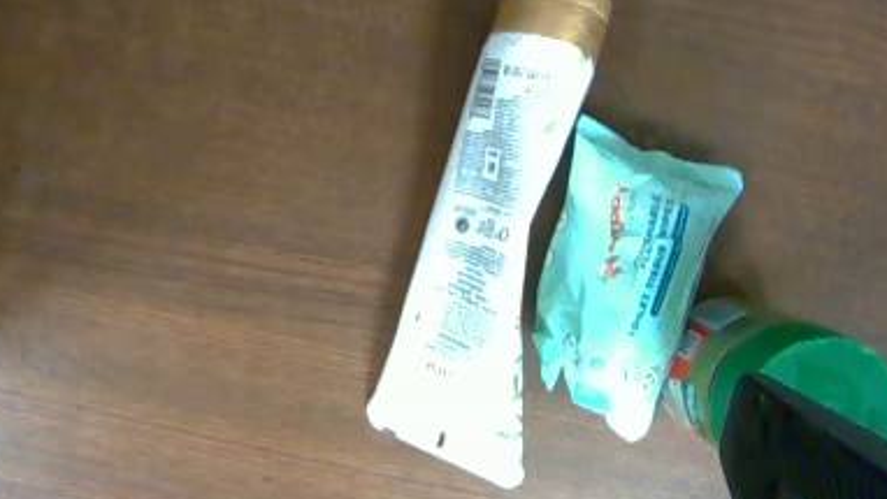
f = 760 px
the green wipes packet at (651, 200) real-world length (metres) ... 0.116
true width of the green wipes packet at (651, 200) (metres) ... 0.063
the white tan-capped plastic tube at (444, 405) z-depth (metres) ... 0.326
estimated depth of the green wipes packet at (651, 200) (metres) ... 0.320
